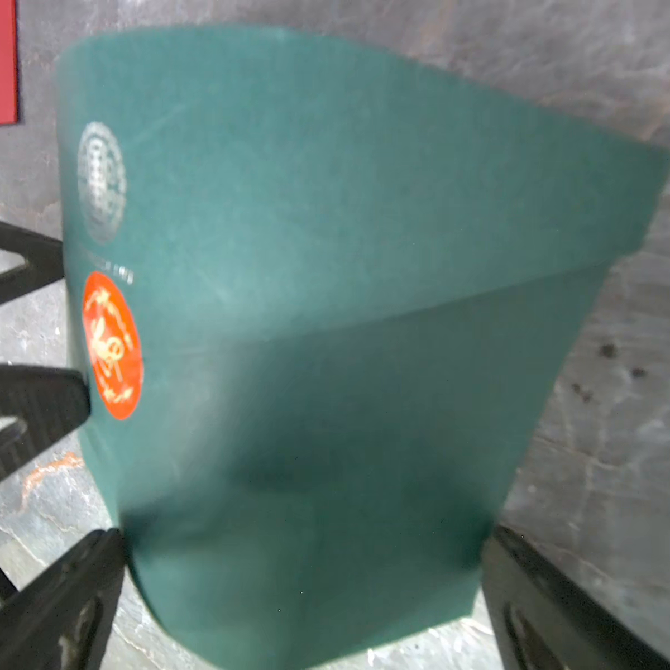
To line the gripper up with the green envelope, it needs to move 1 centimeter left.
